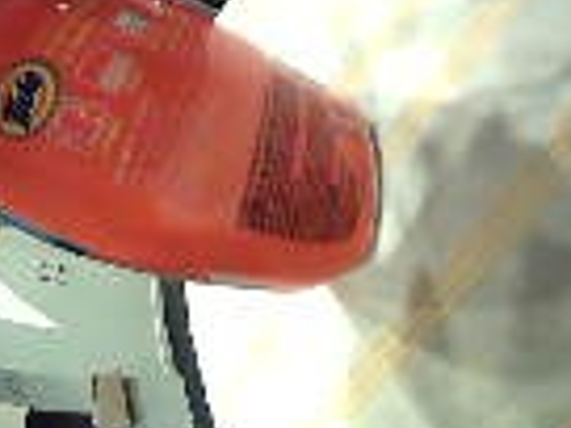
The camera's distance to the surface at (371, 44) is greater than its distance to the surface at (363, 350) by 53 mm.
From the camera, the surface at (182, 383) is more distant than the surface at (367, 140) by 2511 mm.
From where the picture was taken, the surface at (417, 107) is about 125 mm away.
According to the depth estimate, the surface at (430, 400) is 87 mm from the camera.
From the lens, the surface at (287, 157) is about 107 mm away.
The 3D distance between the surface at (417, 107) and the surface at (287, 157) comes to 63 mm.
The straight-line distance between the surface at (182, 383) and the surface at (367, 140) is 3063 mm.
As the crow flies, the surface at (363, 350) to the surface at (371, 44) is 164 mm.
